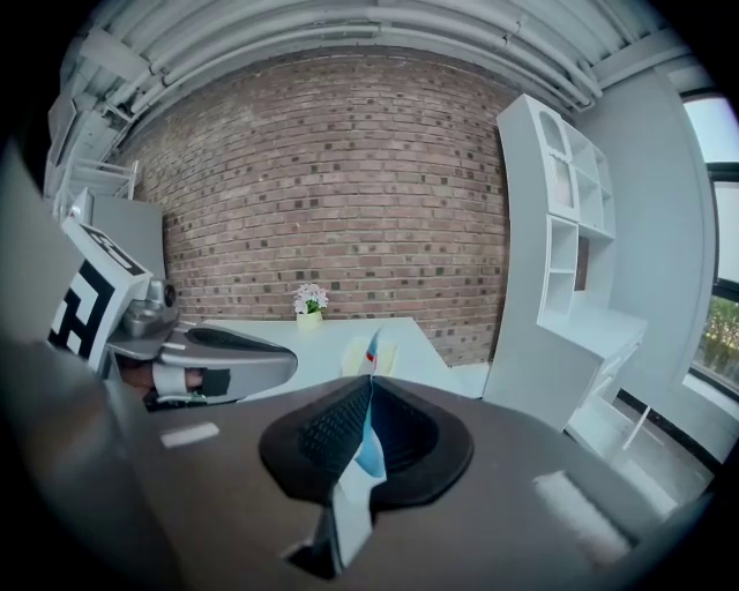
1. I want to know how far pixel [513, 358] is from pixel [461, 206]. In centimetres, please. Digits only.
86.5
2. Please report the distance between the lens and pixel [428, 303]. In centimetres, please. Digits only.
89.1
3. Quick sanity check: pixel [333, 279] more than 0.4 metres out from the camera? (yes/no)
Yes
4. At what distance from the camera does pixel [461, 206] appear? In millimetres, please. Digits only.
787
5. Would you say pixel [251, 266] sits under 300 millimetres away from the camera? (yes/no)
No
